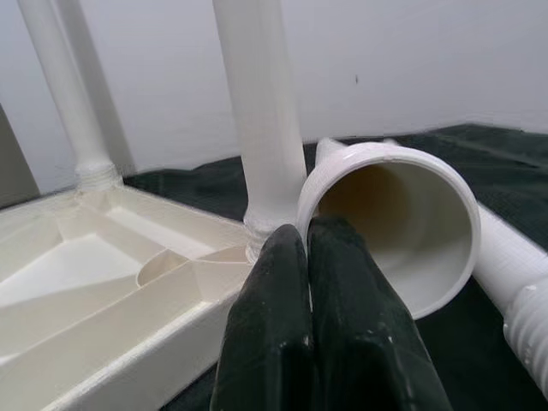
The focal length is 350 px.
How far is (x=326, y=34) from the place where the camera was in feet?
1.487

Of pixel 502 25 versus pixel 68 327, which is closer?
pixel 68 327

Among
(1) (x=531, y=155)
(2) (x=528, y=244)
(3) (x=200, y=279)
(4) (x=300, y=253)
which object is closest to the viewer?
(4) (x=300, y=253)

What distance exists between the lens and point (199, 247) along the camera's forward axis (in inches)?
11.75

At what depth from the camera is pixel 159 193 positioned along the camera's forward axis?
405 millimetres

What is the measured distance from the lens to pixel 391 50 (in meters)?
0.467

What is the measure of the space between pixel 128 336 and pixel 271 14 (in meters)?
0.171

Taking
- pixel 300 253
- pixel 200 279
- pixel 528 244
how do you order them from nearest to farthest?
pixel 300 253, pixel 528 244, pixel 200 279

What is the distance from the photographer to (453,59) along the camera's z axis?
476 millimetres

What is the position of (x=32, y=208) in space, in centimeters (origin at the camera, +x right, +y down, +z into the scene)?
(-25.0, 0.8, 35.6)

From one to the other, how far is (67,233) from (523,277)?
403 mm

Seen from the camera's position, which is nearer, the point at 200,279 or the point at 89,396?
the point at 89,396

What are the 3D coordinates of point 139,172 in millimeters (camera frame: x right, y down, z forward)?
(-186, -39, 474)

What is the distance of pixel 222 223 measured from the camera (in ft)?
0.857

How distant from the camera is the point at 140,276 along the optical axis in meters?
0.212

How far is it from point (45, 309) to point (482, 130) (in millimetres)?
507

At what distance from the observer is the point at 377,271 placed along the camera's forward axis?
0.065 meters

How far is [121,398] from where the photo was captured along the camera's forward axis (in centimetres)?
13.7

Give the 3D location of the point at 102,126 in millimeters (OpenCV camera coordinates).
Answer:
(-226, -98, 451)

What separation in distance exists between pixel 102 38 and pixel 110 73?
0.134 ft

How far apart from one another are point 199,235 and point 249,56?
7.13 inches

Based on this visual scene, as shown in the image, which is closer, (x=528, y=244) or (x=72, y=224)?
(x=528, y=244)

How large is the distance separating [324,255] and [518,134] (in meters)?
0.463
